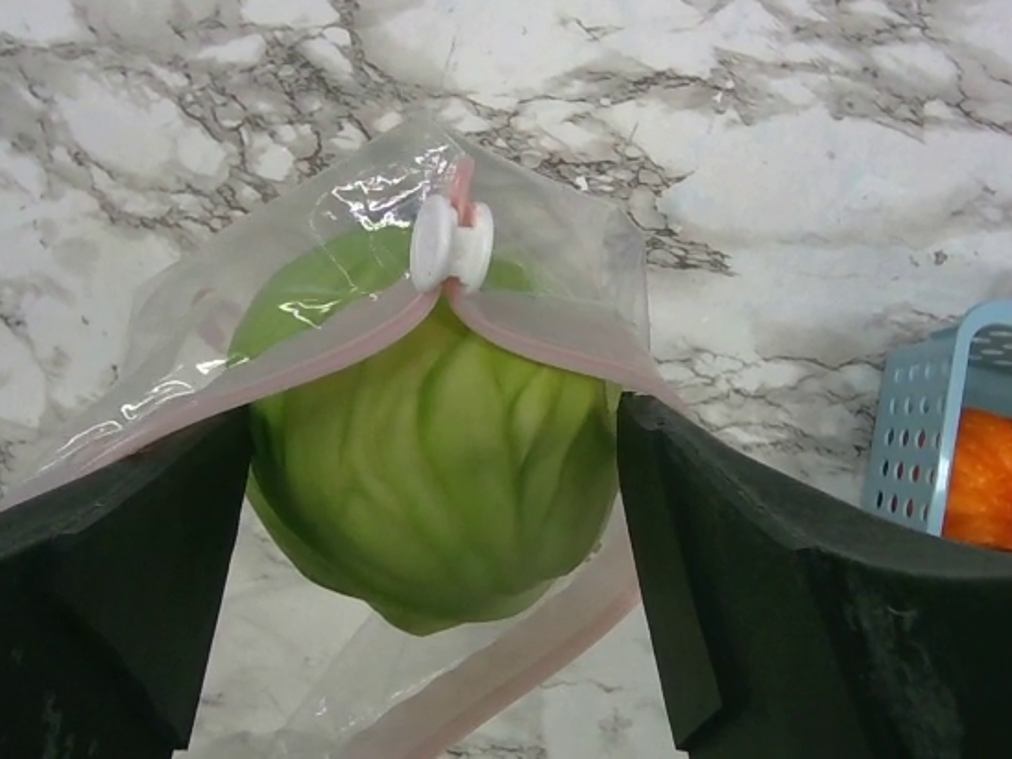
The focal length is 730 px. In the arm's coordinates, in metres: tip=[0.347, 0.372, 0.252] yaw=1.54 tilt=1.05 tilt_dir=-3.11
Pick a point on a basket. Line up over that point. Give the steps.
Basket: at (992, 362)
Going straight down, the gripper lands at: (442, 416)
Error right in the image ≈ 0.230 m
Error up in the image ≈ 0.029 m
Image right, in the arm's axes = (cos(yaw), sin(yaw)) = (cos(1.54), sin(1.54)) = (0.031, 1.000)
Image up, in the arm's axes = (-sin(yaw), cos(yaw)) = (-1.000, 0.031)
Move = error right × image right + error up × image up = 0.230 × (0.031, 1.000) + 0.029 × (-1.000, 0.031) = (-0.022, 0.231) m
New position = tip + move = (0.347, 0.372) + (-0.022, 0.231) = (0.325, 0.603) m
Distance to move = √((-0.022)² + 0.231²) = 0.232 m
Lined up before the move (within 0.02 m)? 0.232 ≥ 0.02, so no
